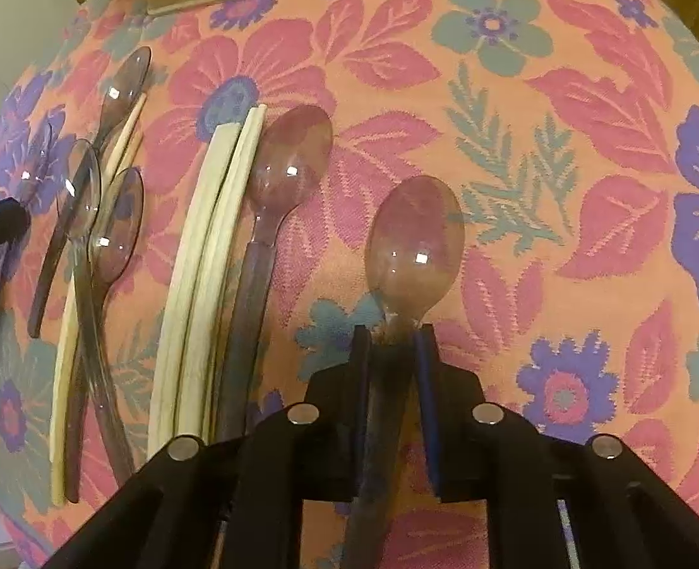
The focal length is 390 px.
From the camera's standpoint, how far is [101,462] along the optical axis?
5.59 inches

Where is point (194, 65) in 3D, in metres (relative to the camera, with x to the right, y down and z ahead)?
(-0.087, -0.113, 0.173)

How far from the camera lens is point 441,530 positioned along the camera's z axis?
116 mm

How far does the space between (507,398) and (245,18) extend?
0.737 ft

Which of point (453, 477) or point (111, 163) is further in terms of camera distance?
point (111, 163)

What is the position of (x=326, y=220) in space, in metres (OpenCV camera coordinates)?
(-0.009, -0.023, 0.143)

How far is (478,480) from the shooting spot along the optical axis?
0.065m

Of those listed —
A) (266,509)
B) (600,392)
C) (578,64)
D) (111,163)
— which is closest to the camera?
(266,509)

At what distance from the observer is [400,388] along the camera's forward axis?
0.124 meters

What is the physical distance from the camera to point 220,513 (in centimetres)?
7.0

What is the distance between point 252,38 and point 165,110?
0.059 metres

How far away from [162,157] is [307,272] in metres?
0.096

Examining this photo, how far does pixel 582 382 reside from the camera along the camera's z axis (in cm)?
11.6

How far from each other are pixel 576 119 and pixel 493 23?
0.066 m

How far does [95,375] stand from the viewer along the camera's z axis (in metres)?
0.148

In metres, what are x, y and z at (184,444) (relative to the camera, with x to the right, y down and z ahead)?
(-0.036, 0.034, 0.072)

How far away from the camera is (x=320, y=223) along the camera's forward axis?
14.3cm

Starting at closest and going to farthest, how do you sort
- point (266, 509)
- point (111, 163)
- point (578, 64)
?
point (266, 509) → point (578, 64) → point (111, 163)

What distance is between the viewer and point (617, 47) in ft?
0.441

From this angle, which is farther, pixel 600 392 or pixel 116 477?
pixel 116 477

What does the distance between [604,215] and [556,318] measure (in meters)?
0.046

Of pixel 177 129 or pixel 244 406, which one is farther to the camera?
pixel 177 129

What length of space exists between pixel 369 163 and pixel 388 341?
0.067 meters
